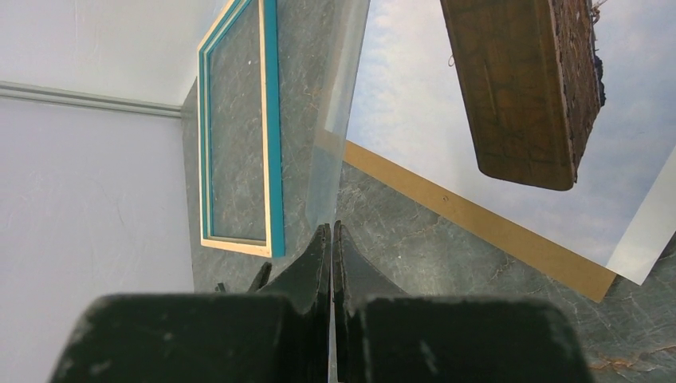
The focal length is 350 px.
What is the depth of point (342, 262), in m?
0.098
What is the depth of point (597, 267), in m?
0.185
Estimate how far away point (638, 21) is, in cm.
17.3
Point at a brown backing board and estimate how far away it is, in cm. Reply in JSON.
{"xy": [564, 265], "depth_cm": 19.9}
